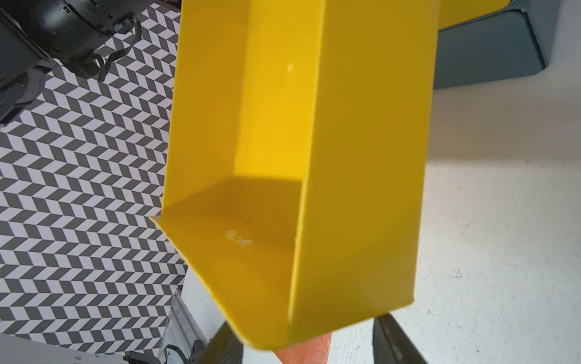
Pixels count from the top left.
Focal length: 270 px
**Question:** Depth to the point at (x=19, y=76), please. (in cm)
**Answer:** Around 20.9 cm

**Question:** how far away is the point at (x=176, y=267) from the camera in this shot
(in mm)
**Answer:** Around 691 mm

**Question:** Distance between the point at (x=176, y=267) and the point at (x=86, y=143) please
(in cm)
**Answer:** Around 34.3 cm

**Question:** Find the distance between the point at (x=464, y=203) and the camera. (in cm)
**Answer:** Around 22.0 cm

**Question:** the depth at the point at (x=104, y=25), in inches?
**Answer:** Around 8.9 in

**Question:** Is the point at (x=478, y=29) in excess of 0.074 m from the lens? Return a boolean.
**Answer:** True

